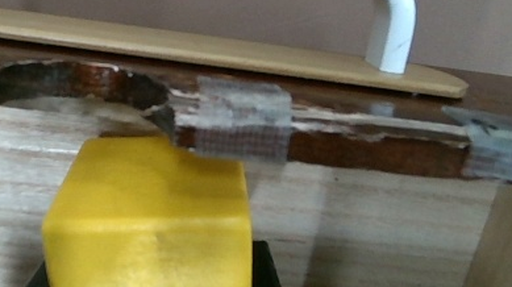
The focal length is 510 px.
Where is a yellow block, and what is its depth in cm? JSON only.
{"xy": [146, 223], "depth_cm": 11.5}
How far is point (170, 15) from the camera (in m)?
0.29
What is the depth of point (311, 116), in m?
0.11
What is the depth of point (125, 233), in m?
0.12
